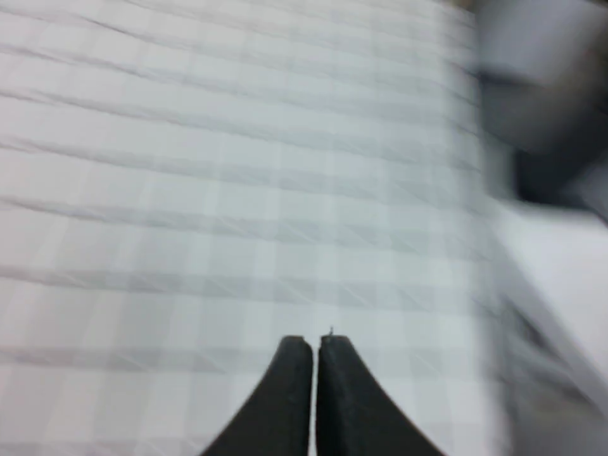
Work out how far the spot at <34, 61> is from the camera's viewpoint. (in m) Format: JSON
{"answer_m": 0.390}

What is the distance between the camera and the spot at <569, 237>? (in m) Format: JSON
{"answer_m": 0.434}

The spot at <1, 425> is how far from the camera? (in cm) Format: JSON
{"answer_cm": 24.0}

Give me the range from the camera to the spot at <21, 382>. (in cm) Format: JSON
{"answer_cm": 25.4}

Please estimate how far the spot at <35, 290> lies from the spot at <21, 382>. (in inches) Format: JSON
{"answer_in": 1.9}

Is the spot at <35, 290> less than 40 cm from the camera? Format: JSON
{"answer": true}

